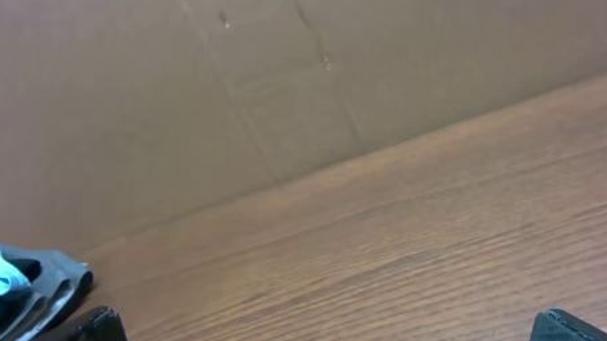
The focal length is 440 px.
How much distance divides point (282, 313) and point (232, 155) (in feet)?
1.086

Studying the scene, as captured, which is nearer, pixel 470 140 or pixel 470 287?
pixel 470 287

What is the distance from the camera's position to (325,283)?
1.374 ft

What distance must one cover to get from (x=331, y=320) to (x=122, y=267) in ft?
1.372

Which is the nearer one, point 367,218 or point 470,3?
point 367,218

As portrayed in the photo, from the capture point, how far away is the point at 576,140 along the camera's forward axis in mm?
440

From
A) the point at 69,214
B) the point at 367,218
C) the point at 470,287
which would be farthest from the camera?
the point at 69,214

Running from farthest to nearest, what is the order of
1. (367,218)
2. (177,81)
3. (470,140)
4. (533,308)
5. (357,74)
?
(177,81), (357,74), (470,140), (367,218), (533,308)

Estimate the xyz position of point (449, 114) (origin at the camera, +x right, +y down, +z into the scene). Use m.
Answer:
(0.208, -0.079, 0.609)

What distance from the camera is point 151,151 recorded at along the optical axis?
703 mm

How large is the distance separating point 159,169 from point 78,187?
15.7 centimetres

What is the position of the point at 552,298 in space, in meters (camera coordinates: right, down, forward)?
(0.173, 0.089, 0.292)

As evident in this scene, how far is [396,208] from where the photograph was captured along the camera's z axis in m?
0.480

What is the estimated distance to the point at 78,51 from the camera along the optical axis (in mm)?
643

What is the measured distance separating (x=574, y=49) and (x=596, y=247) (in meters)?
0.345

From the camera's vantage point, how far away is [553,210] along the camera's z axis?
14.37 inches

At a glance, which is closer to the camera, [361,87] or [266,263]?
[266,263]

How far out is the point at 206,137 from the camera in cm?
67.9

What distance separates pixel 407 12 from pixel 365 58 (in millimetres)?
79

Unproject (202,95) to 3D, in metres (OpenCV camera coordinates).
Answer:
(-0.148, -0.109, 0.649)

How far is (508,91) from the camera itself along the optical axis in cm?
58.2

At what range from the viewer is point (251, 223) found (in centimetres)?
60.6

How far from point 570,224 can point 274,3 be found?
43.7 centimetres
